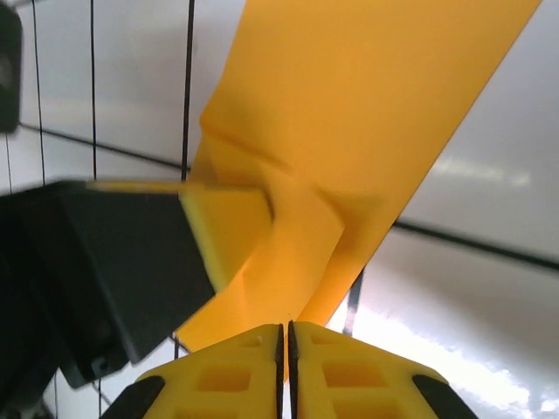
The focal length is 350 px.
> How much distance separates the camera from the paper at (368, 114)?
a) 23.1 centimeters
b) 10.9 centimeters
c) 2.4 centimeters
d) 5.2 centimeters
b
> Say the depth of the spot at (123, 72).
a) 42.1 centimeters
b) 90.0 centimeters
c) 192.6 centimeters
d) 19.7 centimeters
d
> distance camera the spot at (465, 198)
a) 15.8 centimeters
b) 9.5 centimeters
b
